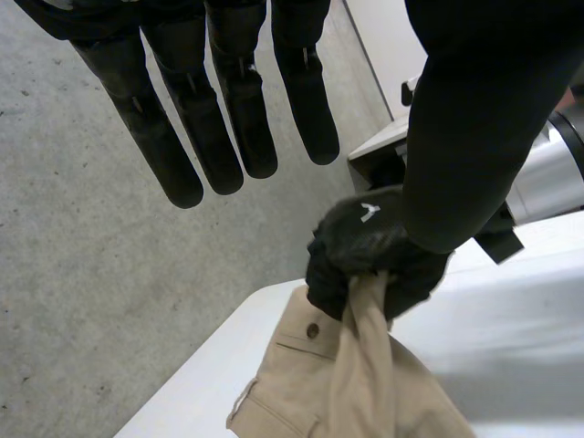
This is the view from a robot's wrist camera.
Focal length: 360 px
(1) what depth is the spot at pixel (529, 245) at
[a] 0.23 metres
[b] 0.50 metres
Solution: b
